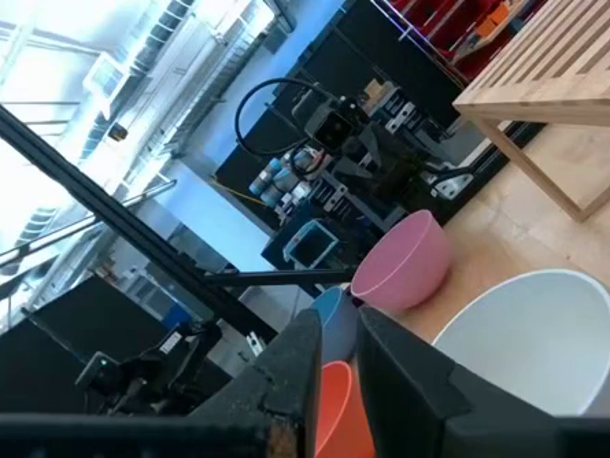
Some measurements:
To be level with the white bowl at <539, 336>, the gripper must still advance 17.5 centimetres.
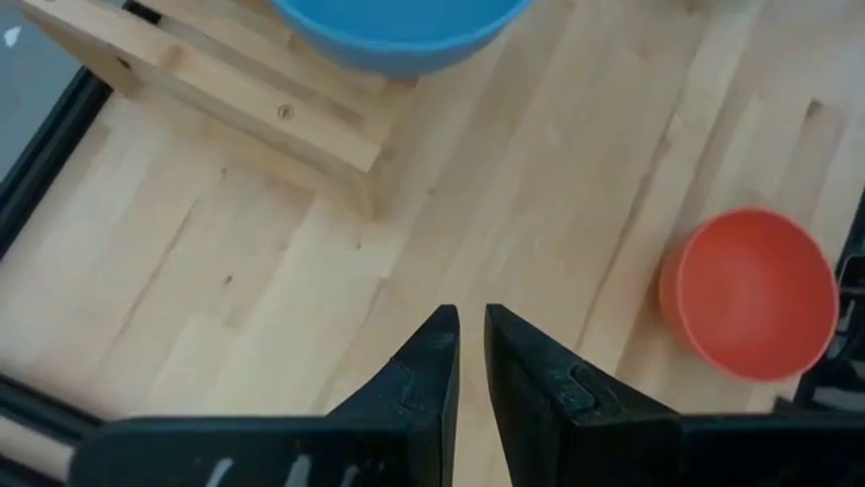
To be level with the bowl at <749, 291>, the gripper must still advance 29.1 centimetres.
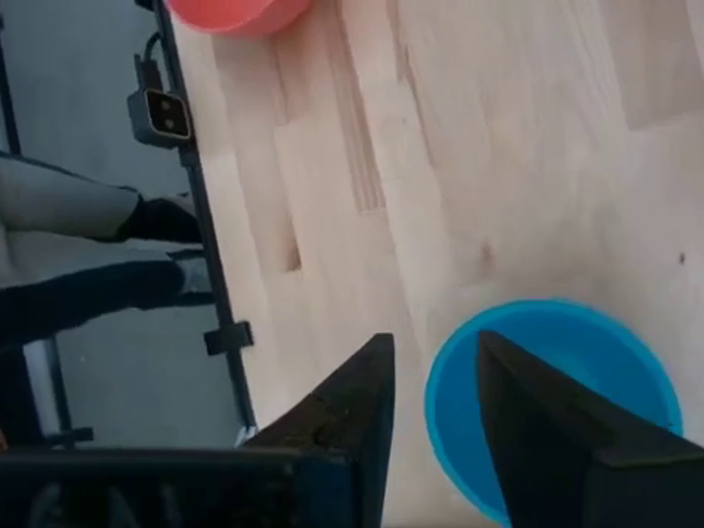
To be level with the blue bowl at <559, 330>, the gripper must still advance 18.6 centimetres.
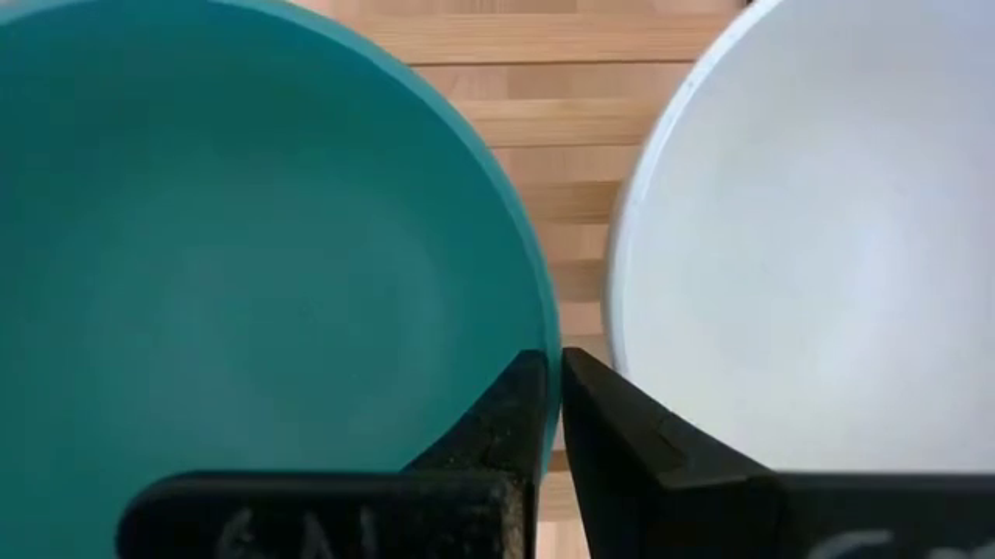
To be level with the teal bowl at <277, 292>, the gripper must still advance 2.8 centimetres.
